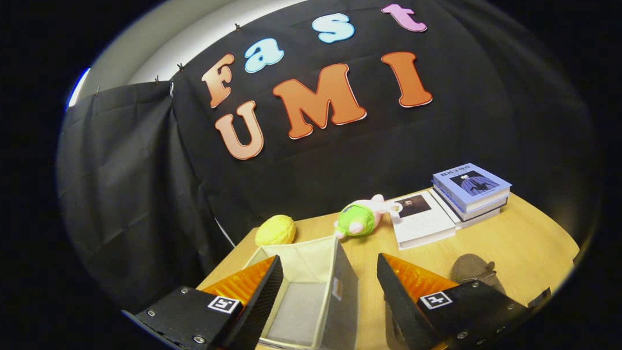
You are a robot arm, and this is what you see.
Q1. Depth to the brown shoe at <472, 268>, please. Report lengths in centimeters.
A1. 19.0

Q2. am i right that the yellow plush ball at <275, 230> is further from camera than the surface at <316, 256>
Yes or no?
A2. yes

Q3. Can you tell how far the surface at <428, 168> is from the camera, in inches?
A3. 28.5

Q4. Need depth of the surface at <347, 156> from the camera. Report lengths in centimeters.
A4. 80.9

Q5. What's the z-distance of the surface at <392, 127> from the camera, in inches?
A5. 28.4

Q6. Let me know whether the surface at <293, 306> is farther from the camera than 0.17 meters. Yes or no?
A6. yes

